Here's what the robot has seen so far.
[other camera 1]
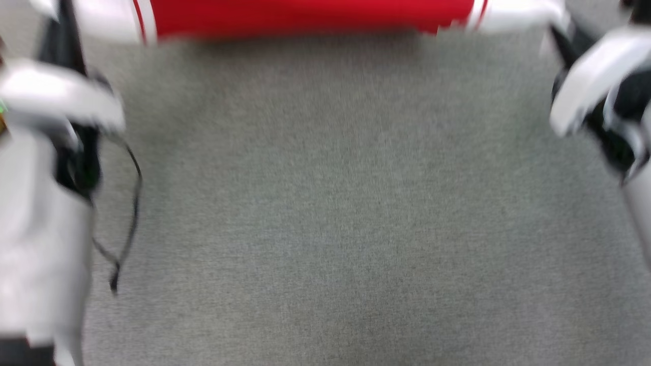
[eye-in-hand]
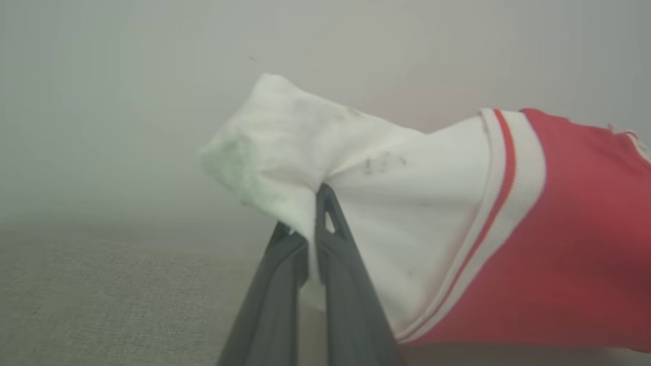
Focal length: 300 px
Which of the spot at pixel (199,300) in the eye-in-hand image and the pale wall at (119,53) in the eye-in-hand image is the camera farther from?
The pale wall at (119,53) in the eye-in-hand image
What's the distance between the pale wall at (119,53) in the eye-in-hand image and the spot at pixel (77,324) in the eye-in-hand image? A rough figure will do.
About 11 inches
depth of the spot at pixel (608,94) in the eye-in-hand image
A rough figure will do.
About 15 inches
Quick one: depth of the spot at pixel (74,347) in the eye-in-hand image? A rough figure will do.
About 8 inches
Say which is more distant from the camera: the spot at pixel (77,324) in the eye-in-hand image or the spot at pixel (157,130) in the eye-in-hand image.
The spot at pixel (157,130) in the eye-in-hand image
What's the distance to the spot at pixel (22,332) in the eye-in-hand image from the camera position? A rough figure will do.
About 8 inches
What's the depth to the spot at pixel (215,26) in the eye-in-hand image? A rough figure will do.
About 13 inches
